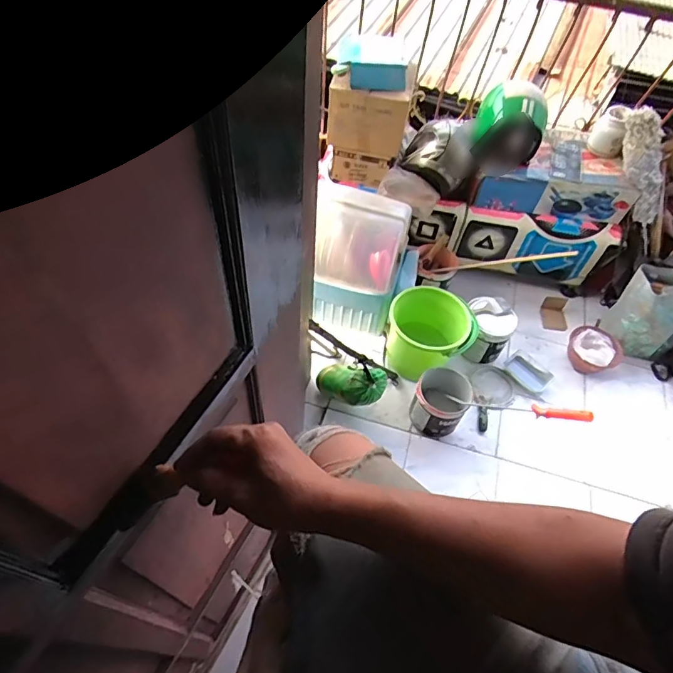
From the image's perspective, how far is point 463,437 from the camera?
1.61 metres

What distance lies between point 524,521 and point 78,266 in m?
0.32

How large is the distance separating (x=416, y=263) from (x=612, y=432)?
3.004 ft

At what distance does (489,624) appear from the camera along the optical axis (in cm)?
32.5

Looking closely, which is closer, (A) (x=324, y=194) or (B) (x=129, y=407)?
(B) (x=129, y=407)

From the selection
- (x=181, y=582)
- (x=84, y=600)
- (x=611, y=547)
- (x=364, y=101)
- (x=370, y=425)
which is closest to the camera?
(x=611, y=547)

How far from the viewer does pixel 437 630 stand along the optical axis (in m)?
0.33

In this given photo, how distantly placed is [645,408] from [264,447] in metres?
1.82

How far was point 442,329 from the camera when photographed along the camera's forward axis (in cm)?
179.7

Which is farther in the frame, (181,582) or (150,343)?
(181,582)

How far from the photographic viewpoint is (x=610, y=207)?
1.77 meters

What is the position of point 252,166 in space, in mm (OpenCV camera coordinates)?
(-377, -759, 2163)

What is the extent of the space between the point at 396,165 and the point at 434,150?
0.16m

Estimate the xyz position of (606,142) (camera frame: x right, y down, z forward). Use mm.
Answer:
(1043, -748, 1865)

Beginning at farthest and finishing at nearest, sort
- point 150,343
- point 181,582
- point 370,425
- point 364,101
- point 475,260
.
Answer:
point 475,260
point 364,101
point 370,425
point 181,582
point 150,343

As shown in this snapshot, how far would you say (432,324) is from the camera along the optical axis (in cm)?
181.5

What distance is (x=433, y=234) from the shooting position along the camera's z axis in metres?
1.93

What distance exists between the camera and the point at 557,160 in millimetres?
1864

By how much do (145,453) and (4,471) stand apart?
5.64 inches

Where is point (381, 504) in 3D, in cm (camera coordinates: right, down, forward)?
(3.2, 12.0, 34.5)

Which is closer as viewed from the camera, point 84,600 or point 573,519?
point 573,519

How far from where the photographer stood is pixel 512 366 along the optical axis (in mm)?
1782

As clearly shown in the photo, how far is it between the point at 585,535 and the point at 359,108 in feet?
5.62
